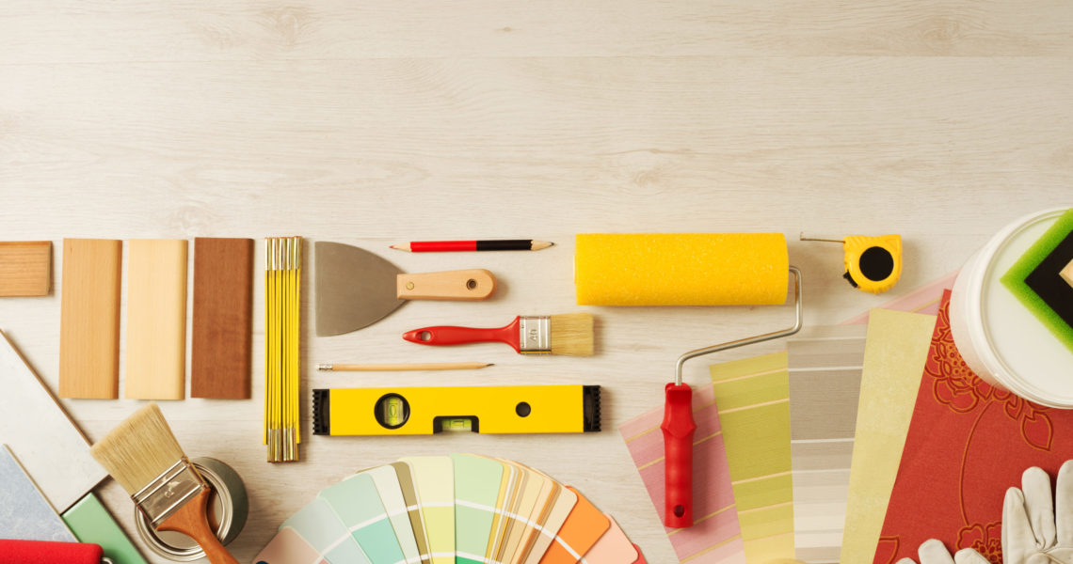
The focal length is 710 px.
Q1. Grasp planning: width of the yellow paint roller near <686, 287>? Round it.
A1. Roughly 22 cm.

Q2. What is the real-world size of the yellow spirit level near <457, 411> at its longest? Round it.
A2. Roughly 30 cm.

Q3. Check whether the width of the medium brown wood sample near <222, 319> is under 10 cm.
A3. Yes.

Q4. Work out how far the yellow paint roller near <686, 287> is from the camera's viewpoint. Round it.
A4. Roughly 71 cm.

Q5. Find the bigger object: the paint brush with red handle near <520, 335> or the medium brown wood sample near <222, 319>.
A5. The paint brush with red handle.

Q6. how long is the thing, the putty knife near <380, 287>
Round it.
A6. Roughly 19 cm.

